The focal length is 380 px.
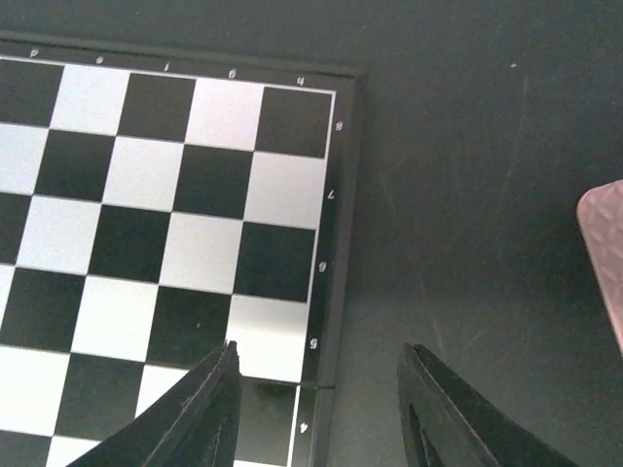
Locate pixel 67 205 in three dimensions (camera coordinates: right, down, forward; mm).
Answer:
(-105, -13, 165)

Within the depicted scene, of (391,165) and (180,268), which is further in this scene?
(391,165)

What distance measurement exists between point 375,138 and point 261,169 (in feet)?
0.19

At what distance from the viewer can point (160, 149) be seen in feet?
0.56

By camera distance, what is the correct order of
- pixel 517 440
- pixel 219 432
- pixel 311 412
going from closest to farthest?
pixel 517 440, pixel 219 432, pixel 311 412

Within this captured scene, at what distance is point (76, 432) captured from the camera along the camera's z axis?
15.1cm

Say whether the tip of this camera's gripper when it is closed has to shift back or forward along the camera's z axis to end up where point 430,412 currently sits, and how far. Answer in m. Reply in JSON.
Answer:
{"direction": "back", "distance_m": 0.023}

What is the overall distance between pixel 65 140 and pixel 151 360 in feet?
0.35

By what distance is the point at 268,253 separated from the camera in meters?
0.16

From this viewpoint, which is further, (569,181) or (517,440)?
(569,181)

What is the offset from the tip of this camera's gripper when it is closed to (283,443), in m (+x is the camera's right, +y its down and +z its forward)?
(-0.012, 0.049, 0.054)

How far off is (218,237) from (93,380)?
0.08m

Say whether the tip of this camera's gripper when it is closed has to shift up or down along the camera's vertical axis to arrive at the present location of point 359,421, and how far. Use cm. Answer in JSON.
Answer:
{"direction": "down", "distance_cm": 4.8}

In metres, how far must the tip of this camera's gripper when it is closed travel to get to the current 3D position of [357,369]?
0.08

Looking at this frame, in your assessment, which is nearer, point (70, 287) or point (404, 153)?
point (70, 287)

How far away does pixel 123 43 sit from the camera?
19.3 centimetres

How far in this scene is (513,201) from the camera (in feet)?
0.59

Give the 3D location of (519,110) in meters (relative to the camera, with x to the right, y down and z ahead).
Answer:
(0.105, -0.062, 0.187)

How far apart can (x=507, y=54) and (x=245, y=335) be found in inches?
7.38

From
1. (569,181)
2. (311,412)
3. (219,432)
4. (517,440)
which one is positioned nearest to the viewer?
(517,440)

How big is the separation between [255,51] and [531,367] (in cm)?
19.9

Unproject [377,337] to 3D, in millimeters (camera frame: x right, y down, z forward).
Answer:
(31, 46, 171)

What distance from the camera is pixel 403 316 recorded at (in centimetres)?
17.2

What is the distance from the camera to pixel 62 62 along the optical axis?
0.18m

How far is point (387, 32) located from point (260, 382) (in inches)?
7.05

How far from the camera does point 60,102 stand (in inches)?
6.82

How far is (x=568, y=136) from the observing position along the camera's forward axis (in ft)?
0.61
